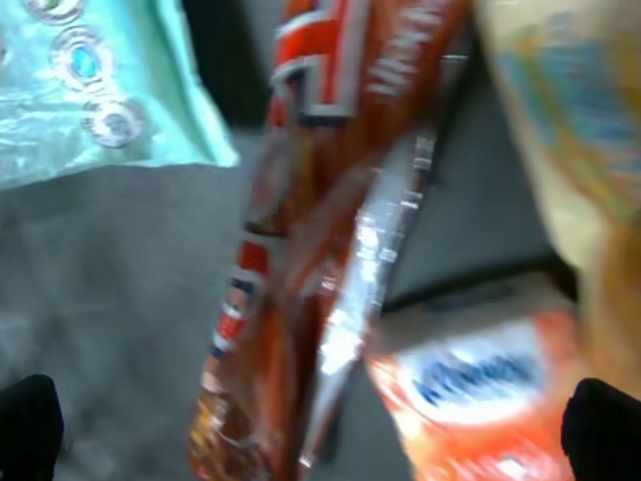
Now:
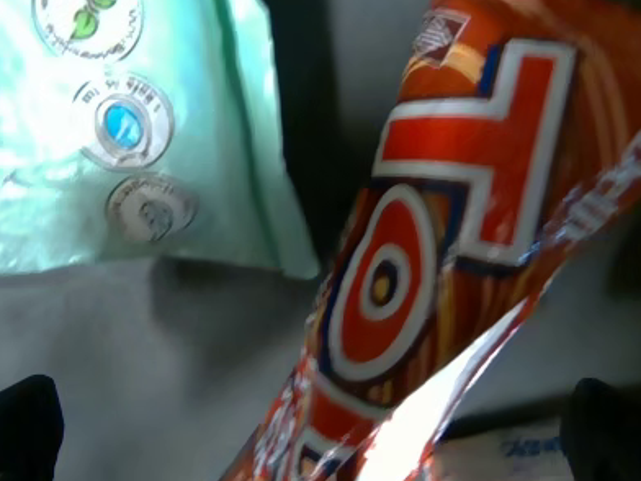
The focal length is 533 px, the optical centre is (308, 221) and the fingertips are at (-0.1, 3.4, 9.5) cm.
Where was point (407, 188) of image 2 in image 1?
[281, 85]
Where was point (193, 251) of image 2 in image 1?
[150, 151]
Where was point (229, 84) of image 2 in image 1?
[154, 27]
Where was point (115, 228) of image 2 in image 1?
[91, 136]
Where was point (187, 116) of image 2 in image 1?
[125, 51]
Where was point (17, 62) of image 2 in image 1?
[15, 29]
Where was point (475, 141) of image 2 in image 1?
[303, 37]
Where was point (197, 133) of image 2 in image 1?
[132, 61]
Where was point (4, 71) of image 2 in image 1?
[8, 35]
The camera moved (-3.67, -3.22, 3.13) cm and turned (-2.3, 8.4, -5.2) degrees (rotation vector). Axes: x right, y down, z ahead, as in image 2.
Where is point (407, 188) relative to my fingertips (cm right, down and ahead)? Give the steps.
Same point in image 1: (281, 85)
Lens distortion: small
Corrected for the turn = (281, 85) rotated by (2.3, -8.4, 5.2) degrees = (215, 54)
Shift in x = 215 - 407 = -192 px
Pixels from centre = 215 - 308 = -93 px
Depth = (focal length * move right - pixels from centre * move ahead) / shift = (533 * (-3.67) - (-93) * 3.13) / (-192) = (-1956.11 - (-291.09)) / (-192) = -1665.02 / (-192) = 8.7 cm
Right of the camera = (x - centre x) * depth / focal length = (407 - 308) * 8.7 / 533 = 1.6 cm
Down from the camera = (y - centre y) * depth / focal length = (188 - 221) * 8.7 / 533 = -0.5 cm
Offset = (right, down, depth) - fingertips = (1.6, -0.5, 8.7) - (-0.1, 3.4, 9.5) = (1.7, -3.9, -0.8) cm
Between the fingers? no
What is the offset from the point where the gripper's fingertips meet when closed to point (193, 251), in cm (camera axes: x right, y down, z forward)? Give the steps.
Same point in image 1: (150, 151)
Lens distortion: small
Corrected for the turn = (150, 151) rotated by (2.3, -8.4, 5.2) degrees = (68, 106)
Shift in y = 106 - 251 = -145 px
Pixels from centre = 106 - 221 = -115 px
Depth = (focal length * move down - pixels from centre * move ahead) / shift = (533 * (-3.22) - (-115) * 3.13) / (-145) = (-1716.26 - (-359.95)) / (-145) = -1356.31 / (-145) = 9.4 cm
Right of the camera = (x - centre x) * depth / focal length = (193 - 308) * 9.4 / 533 = -2.0 cm
Down from the camera = (y - centre y) * depth / focal length = (251 - 221) * 9.4 / 533 = 0.5 cm
Offset = (right, down, depth) - fingertips = (-2.0, 0.5, 9.4) - (-0.1, 3.4, 9.5) = (-1.9, -2.9, -0.1) cm
Between the fingers? no
